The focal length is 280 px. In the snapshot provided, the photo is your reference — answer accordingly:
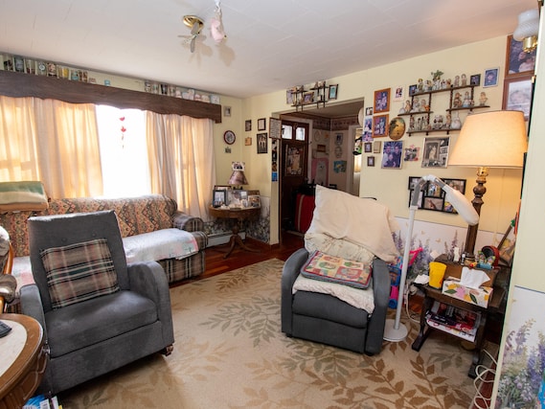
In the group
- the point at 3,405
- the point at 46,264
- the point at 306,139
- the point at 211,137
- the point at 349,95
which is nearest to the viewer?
the point at 3,405

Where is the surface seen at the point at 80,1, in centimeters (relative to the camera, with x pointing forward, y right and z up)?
(177, -121, 129)

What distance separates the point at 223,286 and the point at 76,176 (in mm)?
2103

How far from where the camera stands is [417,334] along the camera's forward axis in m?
2.20

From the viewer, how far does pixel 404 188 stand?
277 cm

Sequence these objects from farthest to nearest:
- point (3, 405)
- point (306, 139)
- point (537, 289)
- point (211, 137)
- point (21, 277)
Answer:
1. point (306, 139)
2. point (211, 137)
3. point (21, 277)
4. point (537, 289)
5. point (3, 405)

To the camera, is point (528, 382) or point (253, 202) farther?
point (253, 202)

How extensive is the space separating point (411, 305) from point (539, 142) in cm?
196

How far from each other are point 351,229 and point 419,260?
0.91m

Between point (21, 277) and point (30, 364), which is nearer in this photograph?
point (30, 364)

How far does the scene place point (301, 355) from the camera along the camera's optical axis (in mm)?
1955

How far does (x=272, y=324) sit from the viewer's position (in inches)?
91.8

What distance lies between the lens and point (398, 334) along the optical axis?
2.16 meters

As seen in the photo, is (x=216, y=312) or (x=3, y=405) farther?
(x=216, y=312)

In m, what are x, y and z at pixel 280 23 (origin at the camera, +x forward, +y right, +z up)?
(2.02, 0.06, 1.32)

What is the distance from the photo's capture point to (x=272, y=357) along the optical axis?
1.94 m

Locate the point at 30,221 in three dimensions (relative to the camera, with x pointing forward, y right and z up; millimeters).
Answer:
(1787, -1545, -110)

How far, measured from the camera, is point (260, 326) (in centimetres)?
231

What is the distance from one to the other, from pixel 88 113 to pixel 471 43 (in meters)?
3.89

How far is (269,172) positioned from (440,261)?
2.73m

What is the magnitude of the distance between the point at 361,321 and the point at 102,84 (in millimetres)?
3638

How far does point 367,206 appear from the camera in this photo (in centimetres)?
243

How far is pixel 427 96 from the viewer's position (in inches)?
100
